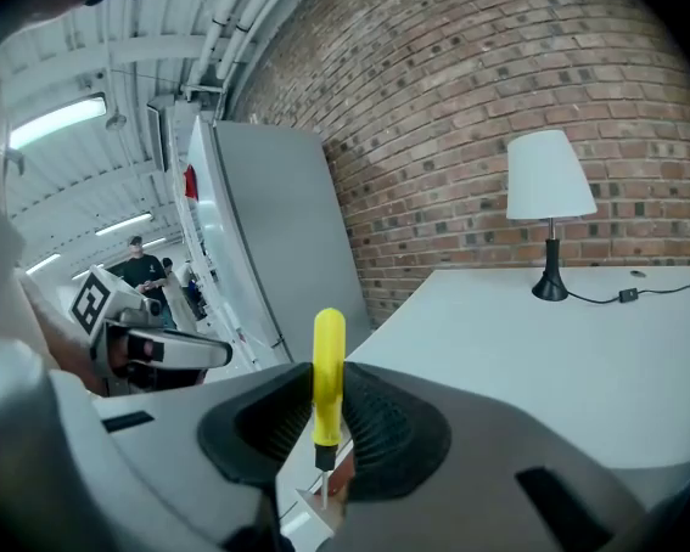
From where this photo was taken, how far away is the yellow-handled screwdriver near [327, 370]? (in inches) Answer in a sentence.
The range from the camera to the yellow-handled screwdriver near [327, 370] is 4.2 in.
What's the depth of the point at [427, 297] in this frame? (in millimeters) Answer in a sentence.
The point at [427, 297] has a depth from the camera of 543 mm.
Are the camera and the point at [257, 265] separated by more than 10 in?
Yep.
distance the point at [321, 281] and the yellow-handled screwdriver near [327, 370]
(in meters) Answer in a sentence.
In the real scene, the point at [321, 281] and the yellow-handled screwdriver near [327, 370] are separated by 0.679 m, point to point.
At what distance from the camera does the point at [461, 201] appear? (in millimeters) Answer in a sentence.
The point at [461, 201] appears at a camera distance of 573 mm.
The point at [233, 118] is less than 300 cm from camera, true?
Yep.
